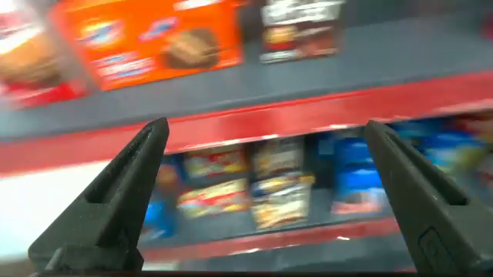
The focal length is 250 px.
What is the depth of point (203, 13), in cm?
26.9
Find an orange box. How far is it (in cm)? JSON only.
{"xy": [146, 35], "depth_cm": 28.0}
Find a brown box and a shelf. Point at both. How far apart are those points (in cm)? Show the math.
Brown box: pixel (300, 31), depth ≈ 28.9 cm
Shelf: pixel (77, 150), depth ≈ 30.9 cm
Difference in the image plane ≈ 30.2 cm
Depth difference = 30.9 - 28.9 = 2.0 cm
Total distance = √(difference in the image plane² + depth difference²) = √(30.2² + 2.0²) = 30.3 cm
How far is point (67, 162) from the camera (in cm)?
31.7
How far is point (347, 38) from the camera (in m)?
0.343
